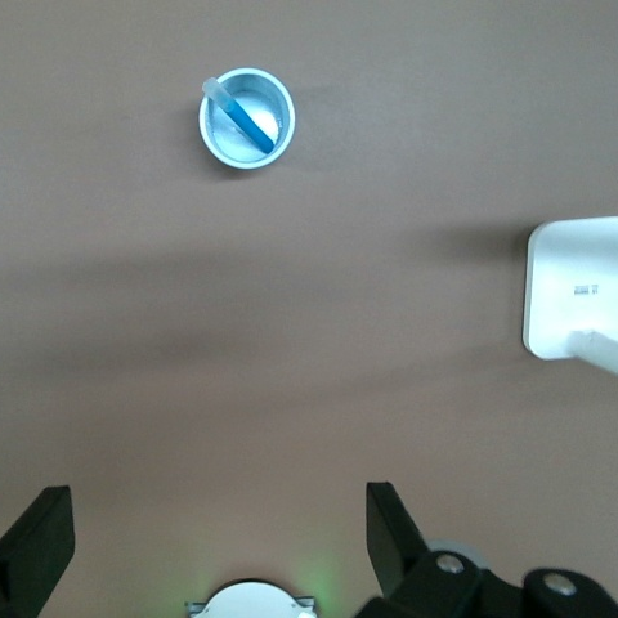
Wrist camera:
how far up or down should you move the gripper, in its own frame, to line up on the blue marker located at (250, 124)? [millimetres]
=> 209 millimetres up
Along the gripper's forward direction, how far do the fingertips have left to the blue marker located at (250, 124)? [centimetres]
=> Around 37.0 centimetres
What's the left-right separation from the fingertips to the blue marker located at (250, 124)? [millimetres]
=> 12 millimetres to the right
